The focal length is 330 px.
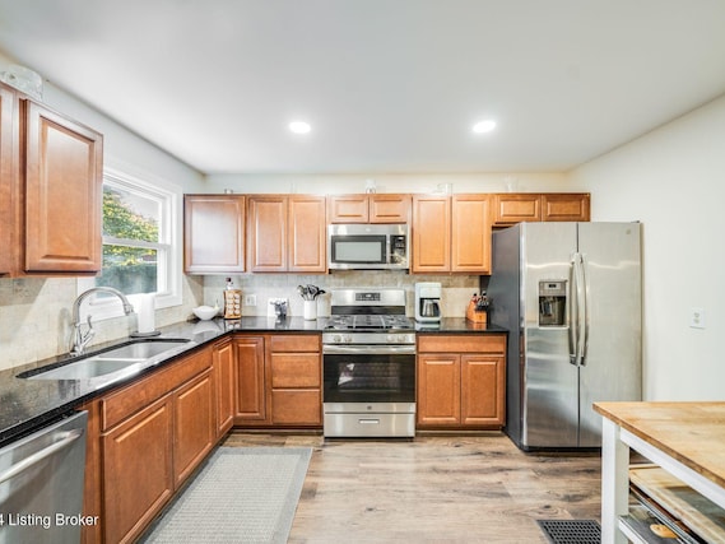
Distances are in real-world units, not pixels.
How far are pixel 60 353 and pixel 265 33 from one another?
2.09 meters

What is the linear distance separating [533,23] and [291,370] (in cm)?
279

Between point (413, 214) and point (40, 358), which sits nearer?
point (40, 358)

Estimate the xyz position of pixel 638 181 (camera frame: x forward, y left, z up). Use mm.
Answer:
(2549, -2176, 710)

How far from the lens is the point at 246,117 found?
2.23 metres

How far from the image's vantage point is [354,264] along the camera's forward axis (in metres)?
3.21

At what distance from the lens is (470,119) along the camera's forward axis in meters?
2.24

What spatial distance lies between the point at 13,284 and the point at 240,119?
1567 millimetres

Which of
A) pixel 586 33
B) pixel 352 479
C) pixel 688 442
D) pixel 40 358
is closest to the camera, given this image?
pixel 688 442

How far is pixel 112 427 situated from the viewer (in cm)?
149

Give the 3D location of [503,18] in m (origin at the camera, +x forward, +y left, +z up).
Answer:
(1.33, -0.58, 1.04)

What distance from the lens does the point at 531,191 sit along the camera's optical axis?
352cm

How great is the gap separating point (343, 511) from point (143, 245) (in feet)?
8.30

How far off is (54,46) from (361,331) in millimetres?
2504

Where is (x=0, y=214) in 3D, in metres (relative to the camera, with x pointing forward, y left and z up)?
(1.30, 1.43, 0.23)

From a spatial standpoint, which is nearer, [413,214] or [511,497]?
[511,497]

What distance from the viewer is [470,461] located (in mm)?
2495

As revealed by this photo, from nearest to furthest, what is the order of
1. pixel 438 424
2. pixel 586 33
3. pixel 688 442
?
pixel 688 442 → pixel 586 33 → pixel 438 424

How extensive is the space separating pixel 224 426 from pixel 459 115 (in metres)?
2.98

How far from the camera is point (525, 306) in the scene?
2.58 meters

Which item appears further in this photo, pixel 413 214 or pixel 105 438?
pixel 413 214

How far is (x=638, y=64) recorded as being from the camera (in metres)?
1.64

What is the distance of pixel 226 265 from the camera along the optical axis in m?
3.27
